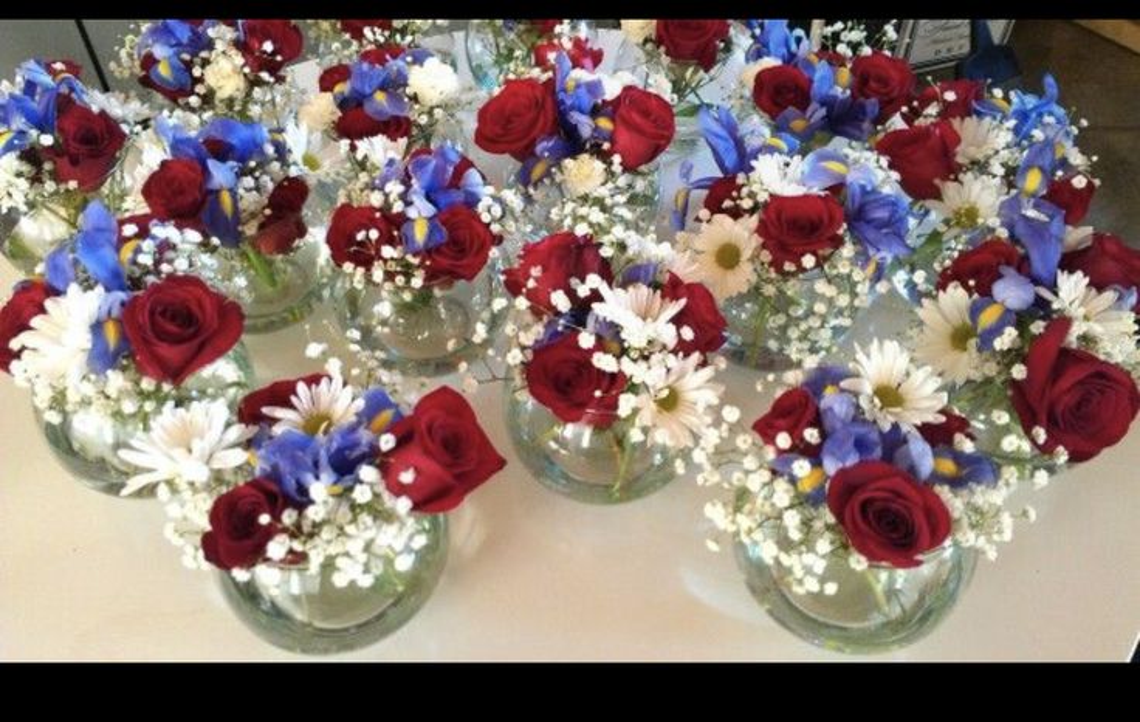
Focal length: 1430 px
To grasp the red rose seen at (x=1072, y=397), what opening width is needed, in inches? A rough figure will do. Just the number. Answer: 3
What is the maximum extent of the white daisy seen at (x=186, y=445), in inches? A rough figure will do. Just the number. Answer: 3
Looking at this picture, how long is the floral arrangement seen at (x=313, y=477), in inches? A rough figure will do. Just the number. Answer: 8
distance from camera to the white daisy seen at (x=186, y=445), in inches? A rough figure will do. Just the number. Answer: 30
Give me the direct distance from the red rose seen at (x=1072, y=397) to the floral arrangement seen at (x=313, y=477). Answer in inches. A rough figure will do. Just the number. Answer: 16
